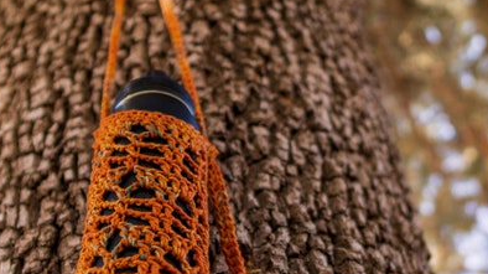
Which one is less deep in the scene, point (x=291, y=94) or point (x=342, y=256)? point (x=342, y=256)
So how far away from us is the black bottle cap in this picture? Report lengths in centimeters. about 40.0 cm
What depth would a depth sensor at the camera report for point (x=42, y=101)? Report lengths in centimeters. about 54.3 cm
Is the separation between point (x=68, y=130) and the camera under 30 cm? no
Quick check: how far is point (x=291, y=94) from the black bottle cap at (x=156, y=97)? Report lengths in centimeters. about 18.6 cm
